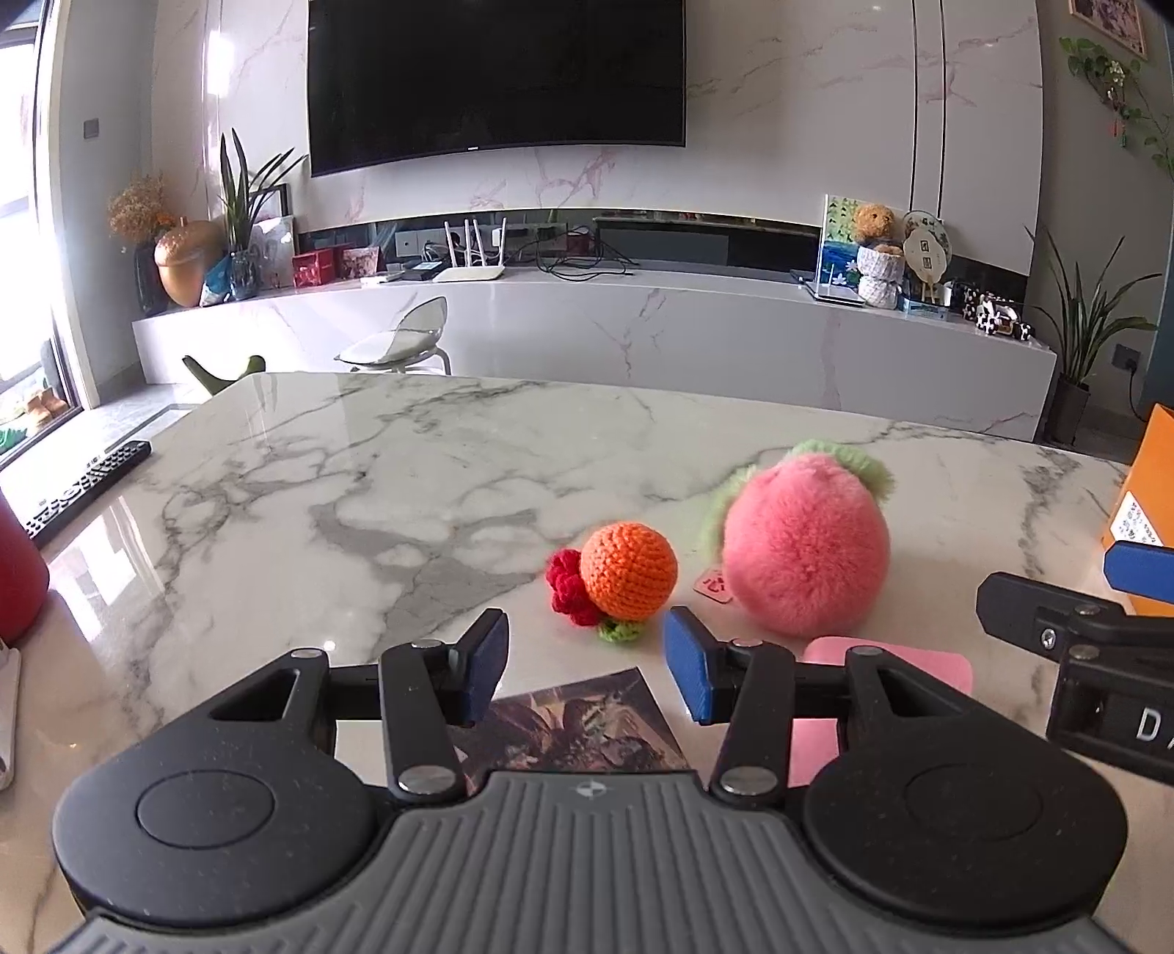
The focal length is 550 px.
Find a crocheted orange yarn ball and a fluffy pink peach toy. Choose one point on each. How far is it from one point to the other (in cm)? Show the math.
Crocheted orange yarn ball: pixel (629, 564), depth ≈ 21.7 cm
Fluffy pink peach toy: pixel (797, 531), depth ≈ 21.1 cm
Offset across the image ≈ 6.9 cm
Depth offset = 21.7 − 21.1 = 0.6 cm
Total distance = √(offset across the image² + depth offset²) = √(6.9² + 0.6²) = 6.9 cm
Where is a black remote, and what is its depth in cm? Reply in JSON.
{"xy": [119, 461], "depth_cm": 35.4}
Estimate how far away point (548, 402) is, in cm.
44.7
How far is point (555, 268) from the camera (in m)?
1.499
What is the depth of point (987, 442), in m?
0.401
